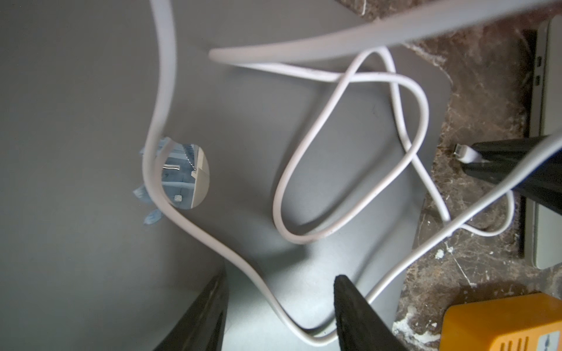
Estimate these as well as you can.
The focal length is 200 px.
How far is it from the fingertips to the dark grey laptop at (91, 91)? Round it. ~11 centimetres
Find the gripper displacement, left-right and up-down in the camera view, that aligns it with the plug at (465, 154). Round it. 15 centimetres right, 3 centimetres up
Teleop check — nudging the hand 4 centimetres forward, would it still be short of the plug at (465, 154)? Yes
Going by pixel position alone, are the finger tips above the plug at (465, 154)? No
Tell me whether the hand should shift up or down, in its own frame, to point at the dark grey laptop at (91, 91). Up
